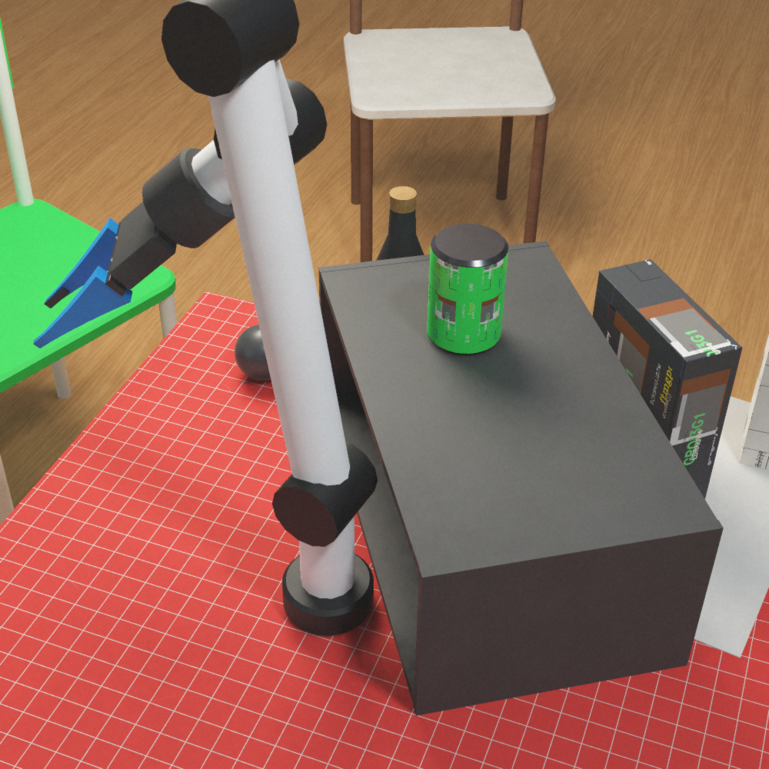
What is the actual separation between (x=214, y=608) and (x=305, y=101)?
49.0cm

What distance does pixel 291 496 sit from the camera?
41.54 inches

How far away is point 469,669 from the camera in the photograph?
105.5cm

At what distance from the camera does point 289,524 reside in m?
1.079

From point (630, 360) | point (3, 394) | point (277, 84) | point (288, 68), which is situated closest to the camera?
point (277, 84)

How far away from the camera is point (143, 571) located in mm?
1209

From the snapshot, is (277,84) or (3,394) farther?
(3,394)

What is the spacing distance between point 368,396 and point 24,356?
0.920 metres

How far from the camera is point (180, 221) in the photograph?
103.9cm

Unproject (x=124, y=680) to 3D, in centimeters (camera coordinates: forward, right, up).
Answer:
(110.7, -23.7, -27.0)

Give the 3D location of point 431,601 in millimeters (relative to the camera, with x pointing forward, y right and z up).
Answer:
(987, 38, -177)

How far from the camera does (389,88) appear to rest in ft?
8.634

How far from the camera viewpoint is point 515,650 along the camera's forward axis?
105.3 centimetres

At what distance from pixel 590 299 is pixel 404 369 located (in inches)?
67.78

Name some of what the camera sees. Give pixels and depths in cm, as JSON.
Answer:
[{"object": "can", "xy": [467, 288], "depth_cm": 113.9}]

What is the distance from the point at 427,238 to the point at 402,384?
190.2 cm

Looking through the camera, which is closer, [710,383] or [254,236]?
[254,236]

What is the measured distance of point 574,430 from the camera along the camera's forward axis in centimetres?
110.8
